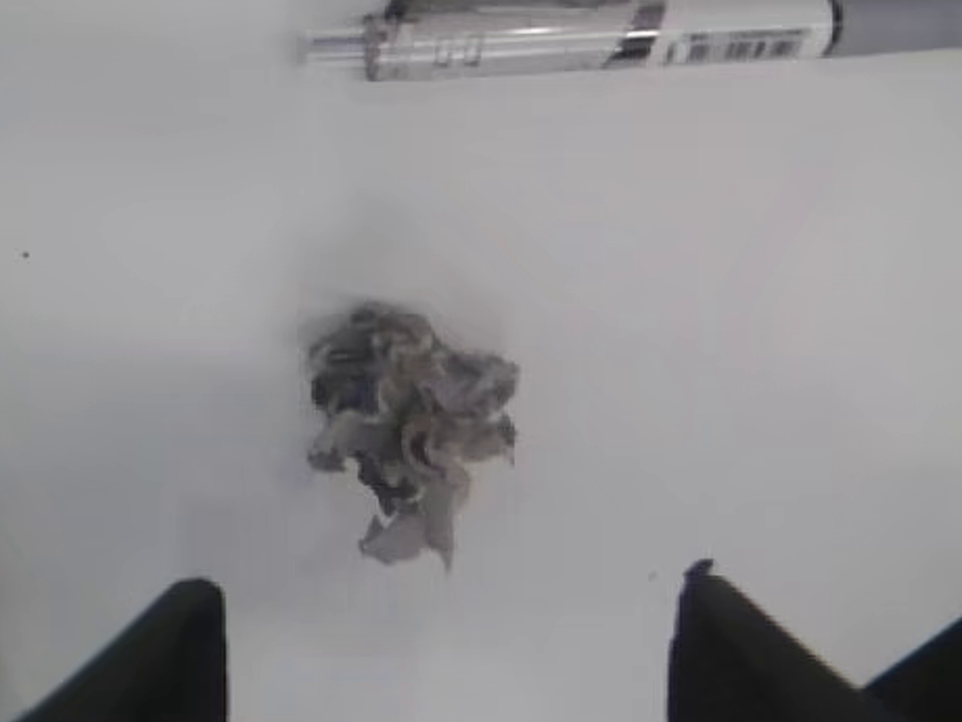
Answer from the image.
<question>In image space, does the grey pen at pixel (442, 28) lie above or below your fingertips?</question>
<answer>The grey pen at pixel (442, 28) appears above the fingertips in the camera image.</answer>
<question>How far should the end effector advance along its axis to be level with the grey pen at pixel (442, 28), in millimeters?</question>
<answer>About 83 mm along the axis.</answer>
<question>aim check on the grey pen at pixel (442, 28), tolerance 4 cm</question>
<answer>Nope.</answer>
